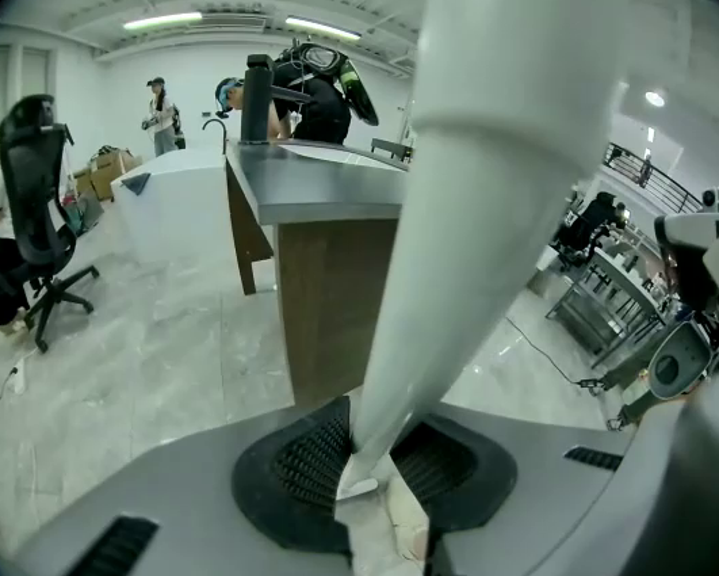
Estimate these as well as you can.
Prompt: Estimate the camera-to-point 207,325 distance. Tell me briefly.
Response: I'd estimate 83.6 cm.

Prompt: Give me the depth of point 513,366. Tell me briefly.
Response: Approximately 103.5 cm.

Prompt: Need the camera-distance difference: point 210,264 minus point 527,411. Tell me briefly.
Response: By about 32.8 cm.

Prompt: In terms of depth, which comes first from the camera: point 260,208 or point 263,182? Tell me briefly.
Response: Point 260,208.

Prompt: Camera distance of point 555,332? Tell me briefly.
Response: 140.6 cm, roughly.

